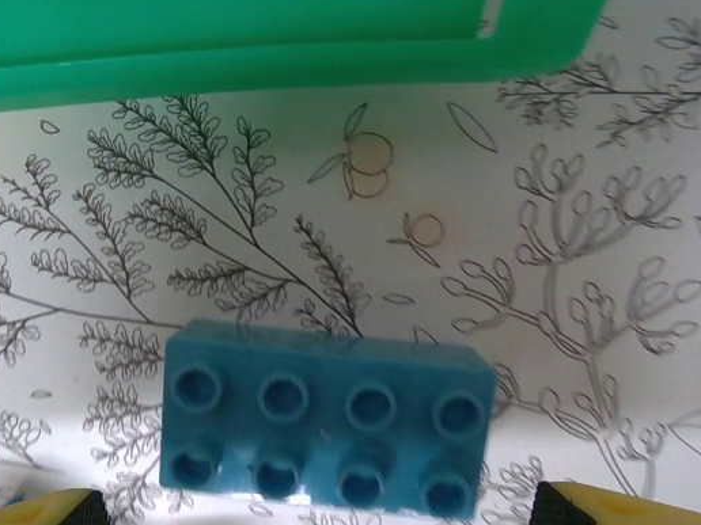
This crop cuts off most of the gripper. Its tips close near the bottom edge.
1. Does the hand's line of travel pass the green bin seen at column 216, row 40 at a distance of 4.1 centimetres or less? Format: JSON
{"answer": false}
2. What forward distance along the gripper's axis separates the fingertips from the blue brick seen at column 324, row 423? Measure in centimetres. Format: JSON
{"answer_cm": 1.3}
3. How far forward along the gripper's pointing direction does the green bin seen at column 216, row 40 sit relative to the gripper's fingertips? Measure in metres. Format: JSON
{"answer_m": 0.017}
